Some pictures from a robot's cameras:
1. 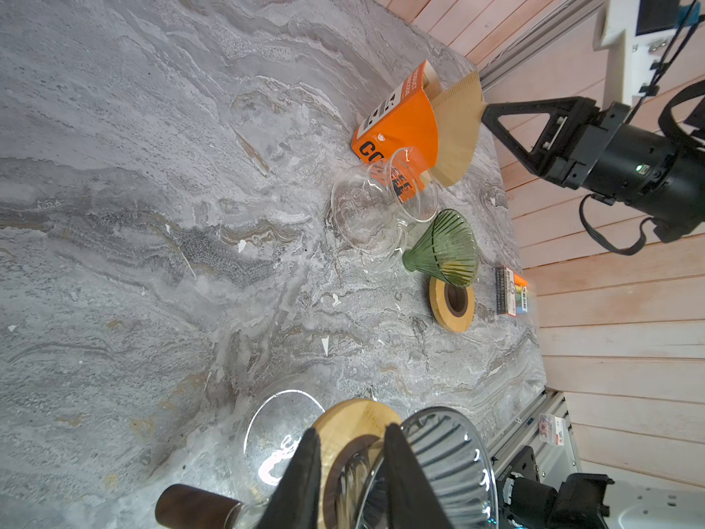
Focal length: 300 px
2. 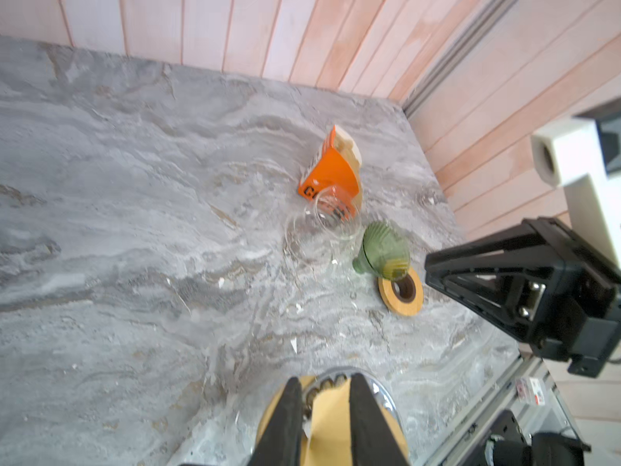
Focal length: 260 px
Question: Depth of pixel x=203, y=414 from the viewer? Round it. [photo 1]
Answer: 24 cm

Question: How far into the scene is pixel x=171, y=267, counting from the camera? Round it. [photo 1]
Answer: 25 cm

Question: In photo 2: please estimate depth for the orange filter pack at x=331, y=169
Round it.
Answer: 42 cm

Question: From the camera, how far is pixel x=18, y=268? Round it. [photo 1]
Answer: 20 cm

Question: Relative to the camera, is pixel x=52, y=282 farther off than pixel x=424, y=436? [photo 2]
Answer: no

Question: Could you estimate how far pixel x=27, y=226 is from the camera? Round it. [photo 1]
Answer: 20 cm

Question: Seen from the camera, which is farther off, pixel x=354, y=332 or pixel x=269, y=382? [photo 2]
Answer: pixel x=354, y=332

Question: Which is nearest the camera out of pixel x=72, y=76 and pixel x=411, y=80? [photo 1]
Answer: pixel x=72, y=76

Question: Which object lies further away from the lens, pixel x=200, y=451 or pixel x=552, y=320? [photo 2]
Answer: pixel x=200, y=451

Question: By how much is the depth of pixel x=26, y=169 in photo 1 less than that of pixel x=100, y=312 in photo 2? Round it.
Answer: 9 cm

